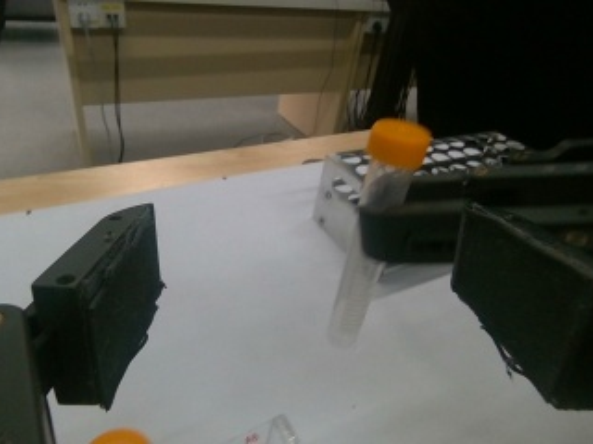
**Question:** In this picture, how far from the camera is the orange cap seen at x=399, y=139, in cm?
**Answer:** 14.1 centimetres

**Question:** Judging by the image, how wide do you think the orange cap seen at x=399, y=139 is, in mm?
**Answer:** 20 millimetres

